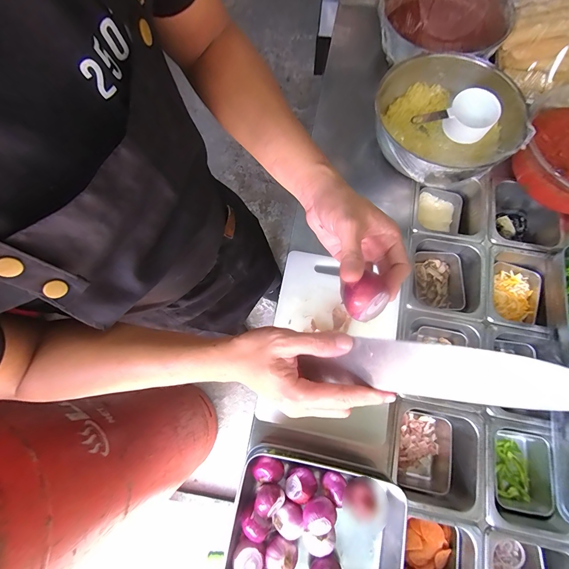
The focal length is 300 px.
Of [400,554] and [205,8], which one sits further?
[400,554]

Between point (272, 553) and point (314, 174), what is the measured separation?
21.05 inches

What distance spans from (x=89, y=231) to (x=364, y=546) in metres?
0.589

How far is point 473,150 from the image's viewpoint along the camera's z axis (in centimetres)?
65.1

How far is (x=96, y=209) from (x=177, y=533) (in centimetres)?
126.7

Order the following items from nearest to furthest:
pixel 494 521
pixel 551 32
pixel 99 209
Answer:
pixel 99 209 → pixel 494 521 → pixel 551 32

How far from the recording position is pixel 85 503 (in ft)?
1.548

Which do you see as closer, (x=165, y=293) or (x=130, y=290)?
(x=130, y=290)

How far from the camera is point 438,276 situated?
2.373 ft

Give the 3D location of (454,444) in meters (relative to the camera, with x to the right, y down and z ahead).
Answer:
(0.334, 0.316, 0.601)

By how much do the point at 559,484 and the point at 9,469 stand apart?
857 mm

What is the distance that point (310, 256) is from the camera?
660 millimetres

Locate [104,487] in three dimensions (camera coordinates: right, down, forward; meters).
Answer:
(-0.310, 0.349, 0.524)

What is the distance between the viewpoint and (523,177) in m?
0.694

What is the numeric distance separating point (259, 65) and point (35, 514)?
62.4 centimetres

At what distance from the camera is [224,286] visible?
60.2cm

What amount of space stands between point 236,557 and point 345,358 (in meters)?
0.393

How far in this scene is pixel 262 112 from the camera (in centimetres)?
35.9

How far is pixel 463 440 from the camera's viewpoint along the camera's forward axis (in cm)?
58.7

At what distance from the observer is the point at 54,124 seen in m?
0.200

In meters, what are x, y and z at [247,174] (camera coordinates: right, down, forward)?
(-0.207, -0.622, 1.722)

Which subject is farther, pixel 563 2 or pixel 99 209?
pixel 563 2

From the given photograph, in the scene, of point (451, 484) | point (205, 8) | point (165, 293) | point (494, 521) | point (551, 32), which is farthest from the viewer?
point (551, 32)
